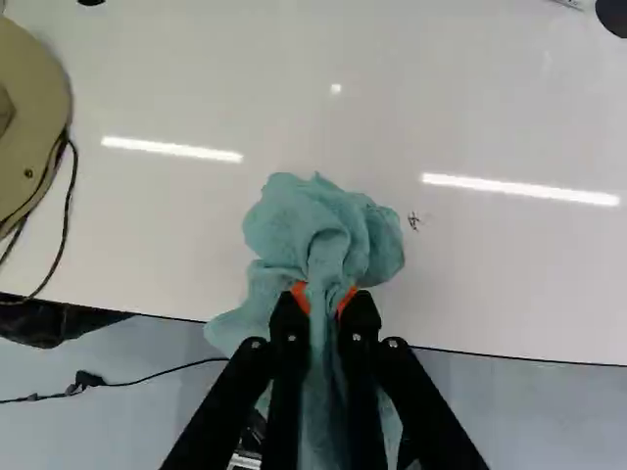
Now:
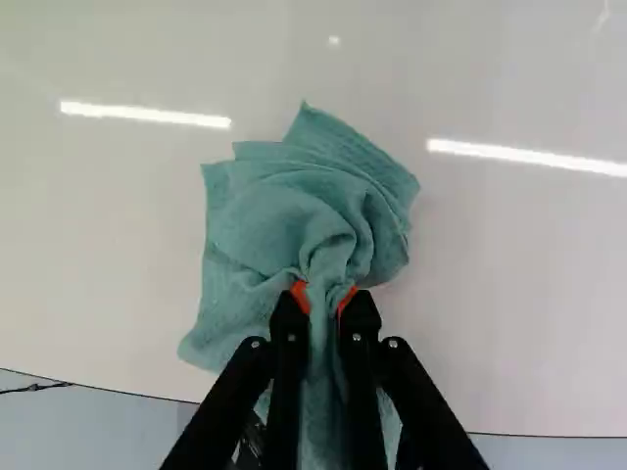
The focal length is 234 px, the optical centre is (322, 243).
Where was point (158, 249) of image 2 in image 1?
[212, 209]
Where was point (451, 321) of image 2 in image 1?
[420, 260]
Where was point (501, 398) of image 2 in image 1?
[462, 319]
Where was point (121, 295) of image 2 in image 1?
[182, 241]
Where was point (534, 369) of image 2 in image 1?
[485, 297]
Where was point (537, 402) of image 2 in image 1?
[491, 324]
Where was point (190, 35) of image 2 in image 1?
[244, 75]
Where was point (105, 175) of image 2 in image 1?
[179, 160]
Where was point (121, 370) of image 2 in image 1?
[175, 299]
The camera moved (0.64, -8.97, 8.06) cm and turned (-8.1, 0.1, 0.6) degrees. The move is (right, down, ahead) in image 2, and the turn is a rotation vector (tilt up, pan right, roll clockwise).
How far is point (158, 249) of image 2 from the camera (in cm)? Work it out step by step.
In image 1: (212, 209)
Lens distortion: small
Corrected for the turn = (212, 209) rotated by (8.1, -0.1, -0.6) degrees = (208, 175)
Disparity in y = 175 - 249 = -74 px
Pixels from centre = 175 - 243 = -68 px
Depth = (focal length * move down - pixels from centre * move ahead) / disparity = (234 * (-8.97) - (-68) * 8.06) / (-74) = (-2098.98 - (-548.08)) / (-74) = -1550.9 / (-74) = 21.0 cm
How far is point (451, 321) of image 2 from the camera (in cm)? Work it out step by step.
In image 1: (420, 260)
Lens distortion: small
Corrected for the turn = (420, 260) rotated by (8.1, -0.1, -0.6) degrees = (420, 226)
Disparity in y = 226 - 321 = -95 px
Pixels from centre = 226 - 243 = -17 px
Depth = (focal length * move down - pixels from centre * move ahead) / disparity = (234 * (-8.97) - (-17) * 8.06) / (-95) = (-2098.98 - (-137.02)) / (-95) = -1961.96 / (-95) = 20.7 cm
